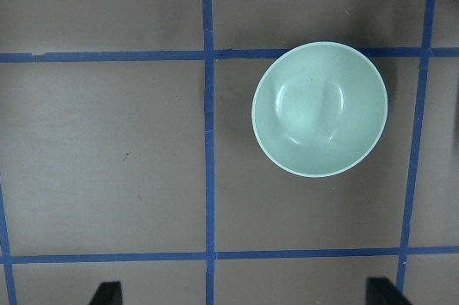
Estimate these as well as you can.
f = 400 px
**Question:** Determine if the end effector, advanced 18 centimetres along its pointing direction, would still be short of the green bowl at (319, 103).
**Answer:** yes

**Question:** Please state the horizontal and vertical adjustment that aligns the gripper's axis with the green bowl. Use cm. Use a full sentence.
**Answer:** To point right at the green bowl, I need to shift 10 centimetres to the right and 7 centimetres up.

